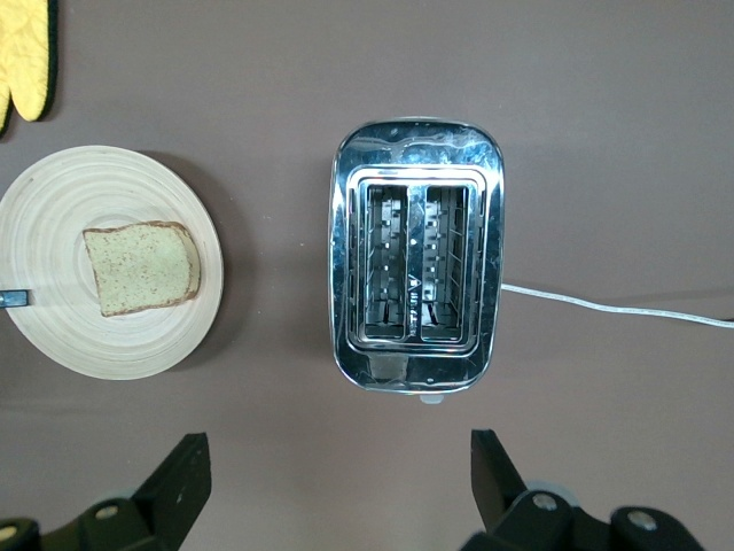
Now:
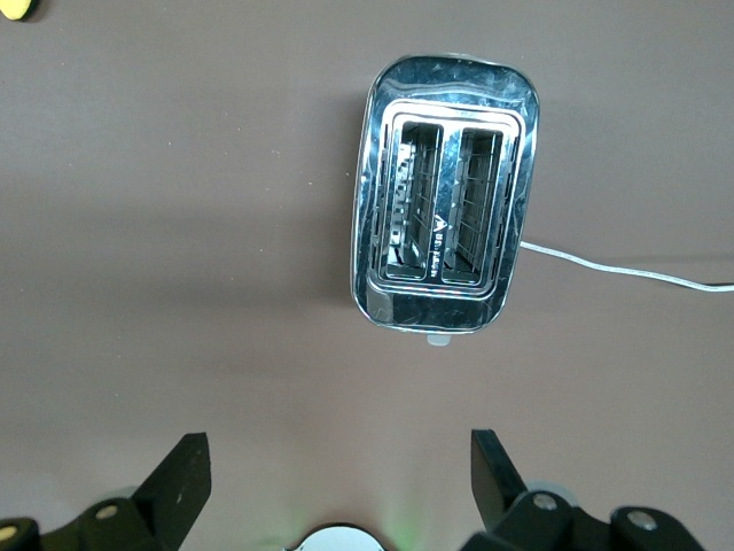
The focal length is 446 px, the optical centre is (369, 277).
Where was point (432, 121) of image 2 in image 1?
[397, 182]
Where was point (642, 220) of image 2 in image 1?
[646, 257]
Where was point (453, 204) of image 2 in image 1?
[438, 258]
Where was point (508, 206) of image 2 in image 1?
[482, 260]
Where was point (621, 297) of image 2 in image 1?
[633, 339]
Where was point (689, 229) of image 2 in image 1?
[699, 262]
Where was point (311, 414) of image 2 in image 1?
[318, 476]
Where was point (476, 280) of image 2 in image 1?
[457, 337]
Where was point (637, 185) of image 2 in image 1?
[635, 222]
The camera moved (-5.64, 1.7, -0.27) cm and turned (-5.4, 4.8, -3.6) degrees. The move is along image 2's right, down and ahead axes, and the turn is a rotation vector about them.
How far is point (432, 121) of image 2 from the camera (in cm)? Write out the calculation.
Match in image 1: (397, 182)
Lens distortion: small
Without the rotation = (397, 182) rotated by (5.4, -4.8, 3.6) degrees = (367, 138)
Parallax in x = 367 - 432 = -65 px
Pixels from centre = 367 - 369 = -2 px
Depth = (focal length · move right - pixels from centre · move ahead) / parallax = (446 · (-5.64) - (-2) · (-0.27)) / (-65) = (-2515.44 - 0.54) / (-65) = -2515.98 / (-65) = 38.7 cm
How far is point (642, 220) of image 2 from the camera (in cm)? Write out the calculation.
Match in image 1: (646, 257)
Lens distortion: small
Without the rotation = (646, 257) rotated by (5.4, -4.8, 3.6) degrees = (600, 232)
Parallax in x = 600 - 642 = -42 px
Pixels from centre = 600 - 369 = 231 px
Depth = (focal length · move right - pixels from centre · move ahead) / parallax = (446 · (-5.64) - 231 · (-0.27)) / (-42) = (-2515.44 - (-62.37)) / (-42) = -2453.07 / (-42) = 58.4 cm
